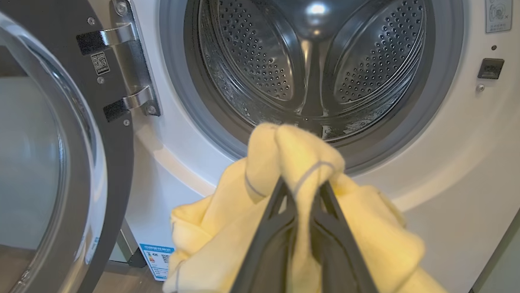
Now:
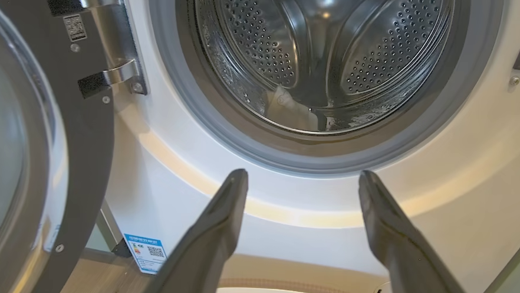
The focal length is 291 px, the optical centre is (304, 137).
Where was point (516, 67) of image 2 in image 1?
[480, 76]
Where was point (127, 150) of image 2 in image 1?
[143, 165]
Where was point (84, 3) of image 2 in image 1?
[106, 41]
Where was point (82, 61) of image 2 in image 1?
[107, 92]
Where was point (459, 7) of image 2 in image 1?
[427, 29]
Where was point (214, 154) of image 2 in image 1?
[221, 165]
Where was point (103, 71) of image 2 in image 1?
[123, 98]
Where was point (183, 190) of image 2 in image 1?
[194, 200]
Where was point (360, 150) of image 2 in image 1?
[353, 154]
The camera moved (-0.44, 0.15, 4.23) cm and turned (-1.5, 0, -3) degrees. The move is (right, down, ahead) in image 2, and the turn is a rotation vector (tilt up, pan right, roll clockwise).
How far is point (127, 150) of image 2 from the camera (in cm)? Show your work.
Match in image 1: (143, 165)
Lens distortion: small
Corrected for the turn = (143, 165) rotated by (1.5, 0, 3) degrees = (142, 149)
Parallax in x = 142 - 127 = 15 px
Pixels from centre = 142 - 304 = -162 px
Depth = (focal length * move right - pixels from centre * move ahead) / parallax = (291 * (-0.44) - (-162) * 4.23) / 15 = (-128.04 - (-685.26)) / 15 = 557.22 / 15 = 37.1 cm
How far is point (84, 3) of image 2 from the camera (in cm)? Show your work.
Match in image 1: (106, 41)
Lens distortion: too large to triangulate
Depth by eye ≈ 24.3 cm
